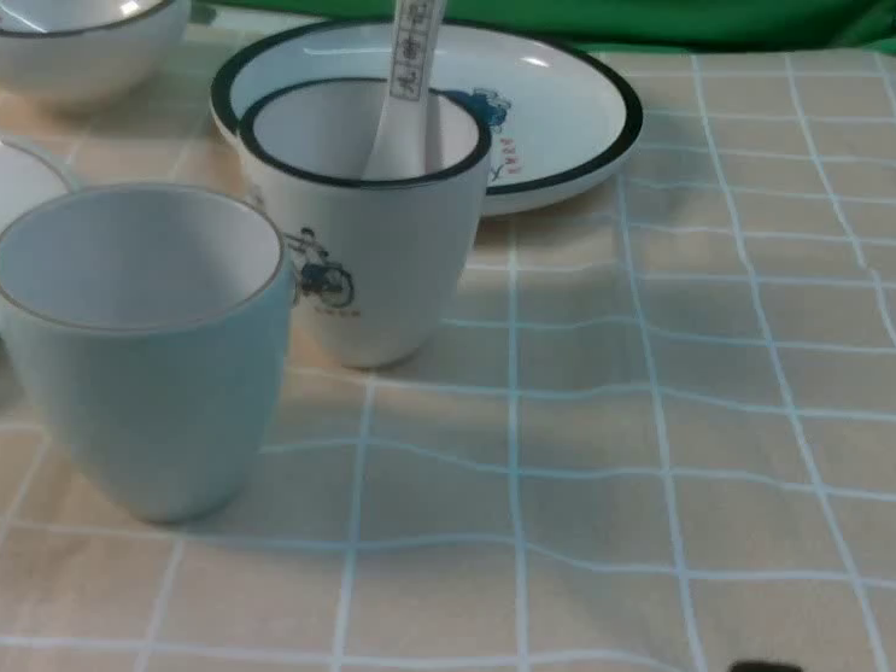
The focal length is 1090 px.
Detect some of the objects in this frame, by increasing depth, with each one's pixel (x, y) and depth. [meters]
1. white cup with black rim: [378, 264]; 0.330 m
2. white spoon: [399, 145]; 0.367 m
3. white plate: [562, 121]; 0.511 m

